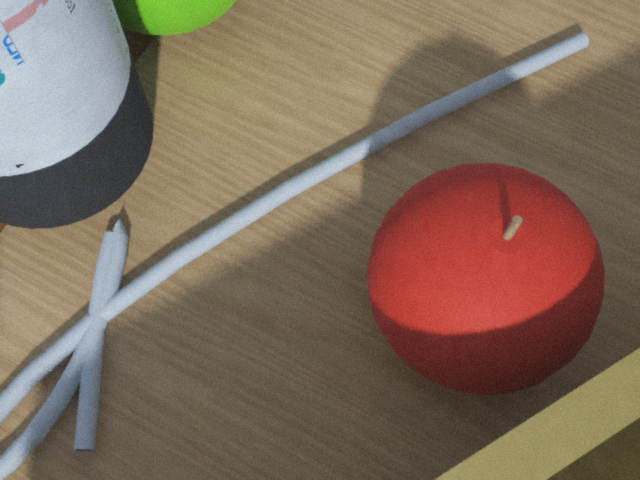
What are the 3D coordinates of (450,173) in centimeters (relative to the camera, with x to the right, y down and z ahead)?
(3.8, -1.9, 21.7)

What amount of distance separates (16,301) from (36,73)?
92mm

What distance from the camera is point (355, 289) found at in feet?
0.853

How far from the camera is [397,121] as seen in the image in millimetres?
280

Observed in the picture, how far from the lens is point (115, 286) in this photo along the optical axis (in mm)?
254

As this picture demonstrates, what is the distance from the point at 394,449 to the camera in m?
0.239

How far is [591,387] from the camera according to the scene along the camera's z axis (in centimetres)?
17.2

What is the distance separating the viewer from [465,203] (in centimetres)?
20.4

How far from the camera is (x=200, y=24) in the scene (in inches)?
11.02

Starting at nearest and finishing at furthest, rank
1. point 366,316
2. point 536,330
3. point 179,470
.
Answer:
point 536,330 < point 179,470 < point 366,316

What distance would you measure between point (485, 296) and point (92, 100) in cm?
12.8

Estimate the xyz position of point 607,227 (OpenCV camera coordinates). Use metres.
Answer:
(0.103, -0.004, 0.270)

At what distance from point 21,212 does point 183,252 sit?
2.21 inches

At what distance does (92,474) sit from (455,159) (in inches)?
6.54

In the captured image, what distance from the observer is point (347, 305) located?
0.258m

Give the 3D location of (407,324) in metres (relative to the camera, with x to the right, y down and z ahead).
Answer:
(0.024, 0.023, 0.207)

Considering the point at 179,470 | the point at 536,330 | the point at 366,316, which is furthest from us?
the point at 366,316

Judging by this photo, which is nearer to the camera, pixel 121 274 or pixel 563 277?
pixel 563 277

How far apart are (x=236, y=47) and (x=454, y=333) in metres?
0.158

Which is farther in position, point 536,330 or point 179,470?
point 179,470

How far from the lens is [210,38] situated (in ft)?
0.986

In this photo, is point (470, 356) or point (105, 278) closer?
point (470, 356)

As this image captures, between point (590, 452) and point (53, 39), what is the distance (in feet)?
0.653
